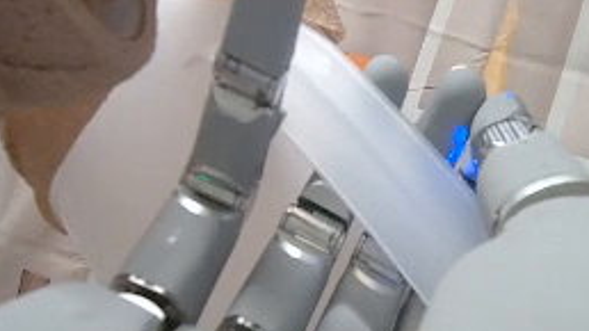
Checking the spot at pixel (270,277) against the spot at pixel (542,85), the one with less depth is the spot at pixel (270,277).
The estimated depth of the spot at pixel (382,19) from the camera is 63.2 cm.
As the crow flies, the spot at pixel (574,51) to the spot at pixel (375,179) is 53.1 cm.
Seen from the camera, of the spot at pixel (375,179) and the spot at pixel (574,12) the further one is the spot at pixel (574,12).
